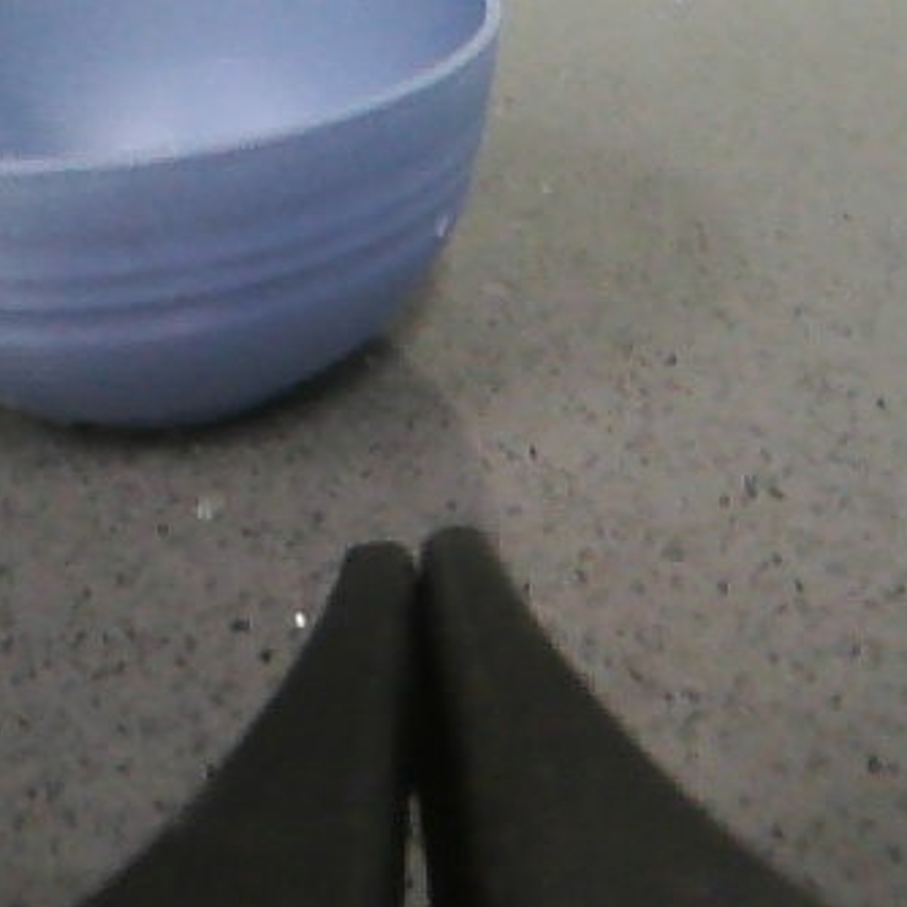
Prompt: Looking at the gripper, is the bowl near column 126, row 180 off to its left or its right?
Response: My answer: left.

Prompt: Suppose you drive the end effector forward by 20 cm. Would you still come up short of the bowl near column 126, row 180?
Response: No

